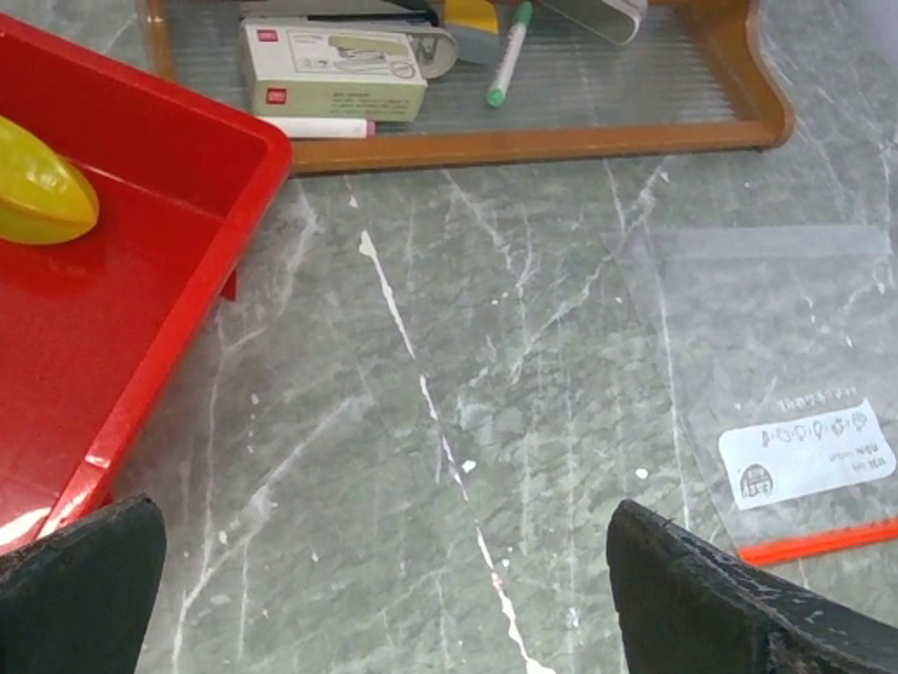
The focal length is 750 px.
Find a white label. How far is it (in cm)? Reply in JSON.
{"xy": [820, 452], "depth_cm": 50.5}
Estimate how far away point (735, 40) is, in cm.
63.8
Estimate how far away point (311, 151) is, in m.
0.489
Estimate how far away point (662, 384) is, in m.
0.499
